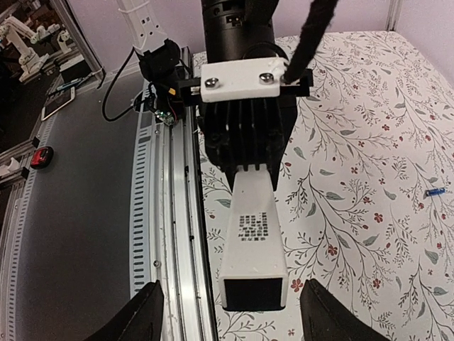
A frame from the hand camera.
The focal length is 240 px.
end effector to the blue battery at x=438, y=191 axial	210 mm
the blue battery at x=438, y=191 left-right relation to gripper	right
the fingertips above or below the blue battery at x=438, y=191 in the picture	below
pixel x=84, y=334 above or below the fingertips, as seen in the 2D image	below
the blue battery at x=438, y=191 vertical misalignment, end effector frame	down by 84 mm
